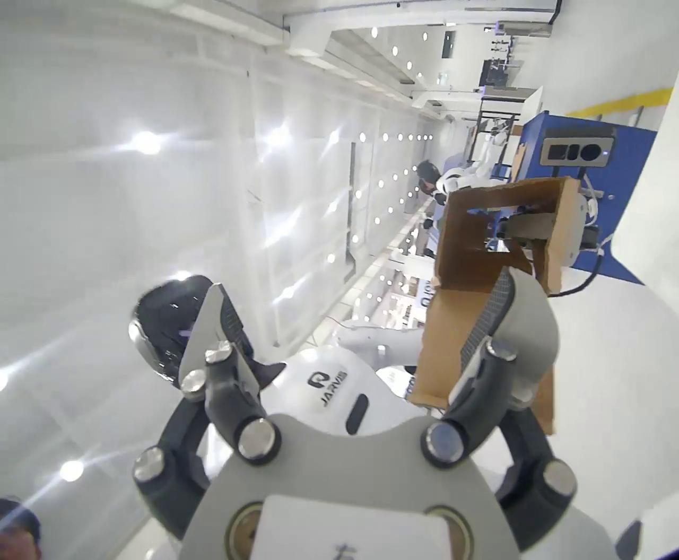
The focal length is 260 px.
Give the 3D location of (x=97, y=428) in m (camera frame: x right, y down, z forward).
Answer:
(-3.117, 2.000, 2.723)

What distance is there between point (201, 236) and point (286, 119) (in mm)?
2429

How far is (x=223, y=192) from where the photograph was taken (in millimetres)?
3611

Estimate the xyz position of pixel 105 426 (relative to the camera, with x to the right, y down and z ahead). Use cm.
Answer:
(-305.7, 200.4, 279.0)

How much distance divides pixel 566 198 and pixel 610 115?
2952 mm

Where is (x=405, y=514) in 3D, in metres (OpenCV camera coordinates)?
(0.010, 0.047, 0.045)

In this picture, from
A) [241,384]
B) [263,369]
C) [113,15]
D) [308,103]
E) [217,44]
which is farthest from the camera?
[308,103]

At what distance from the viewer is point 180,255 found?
3291 mm

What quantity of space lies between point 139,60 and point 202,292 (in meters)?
3.786

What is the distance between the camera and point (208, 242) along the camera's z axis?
356.6 cm

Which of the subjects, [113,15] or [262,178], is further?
[262,178]

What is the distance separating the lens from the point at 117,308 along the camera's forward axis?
2.803 metres

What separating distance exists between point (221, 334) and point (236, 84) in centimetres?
456.3

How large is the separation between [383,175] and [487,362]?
23.831ft

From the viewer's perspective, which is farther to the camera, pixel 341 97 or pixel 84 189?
pixel 341 97

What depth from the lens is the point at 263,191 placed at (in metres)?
4.147

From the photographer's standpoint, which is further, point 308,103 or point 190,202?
point 308,103

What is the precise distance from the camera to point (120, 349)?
2867mm

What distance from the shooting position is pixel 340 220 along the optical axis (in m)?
5.811

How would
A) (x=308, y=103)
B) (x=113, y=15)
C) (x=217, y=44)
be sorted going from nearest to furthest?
(x=113, y=15)
(x=217, y=44)
(x=308, y=103)

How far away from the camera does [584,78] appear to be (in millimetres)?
2576

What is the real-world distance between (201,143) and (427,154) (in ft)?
20.476

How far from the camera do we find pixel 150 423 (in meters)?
3.205
